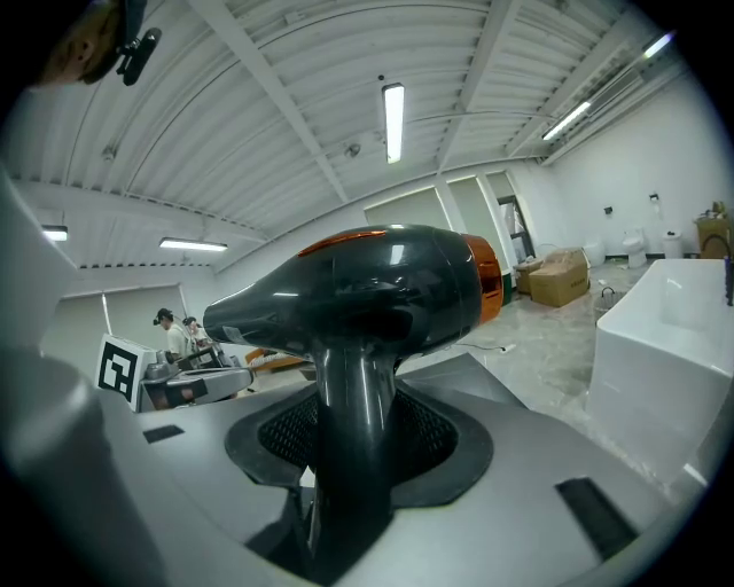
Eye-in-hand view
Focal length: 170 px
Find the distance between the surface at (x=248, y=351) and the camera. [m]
3.50
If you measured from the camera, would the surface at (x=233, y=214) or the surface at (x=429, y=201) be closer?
surface at (x=233, y=214)
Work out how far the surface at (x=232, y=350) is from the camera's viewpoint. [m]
3.41
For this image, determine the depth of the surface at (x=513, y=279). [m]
2.69
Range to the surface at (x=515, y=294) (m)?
2.67
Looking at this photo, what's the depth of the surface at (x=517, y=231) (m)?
3.00
